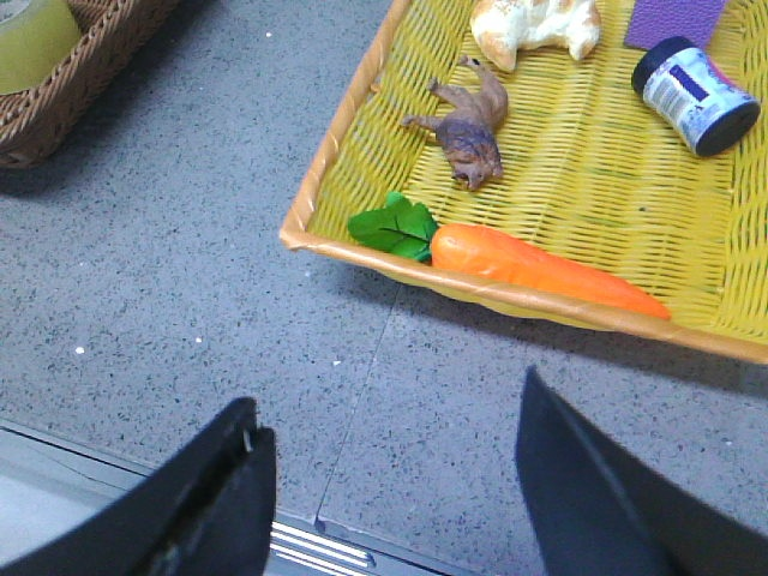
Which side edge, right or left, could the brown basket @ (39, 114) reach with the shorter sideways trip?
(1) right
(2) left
(2) left
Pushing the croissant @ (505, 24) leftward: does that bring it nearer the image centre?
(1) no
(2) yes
(2) yes
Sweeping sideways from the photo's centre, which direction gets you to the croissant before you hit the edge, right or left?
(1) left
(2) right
(2) right
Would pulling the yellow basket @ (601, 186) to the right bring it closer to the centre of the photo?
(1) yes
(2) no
(2) no
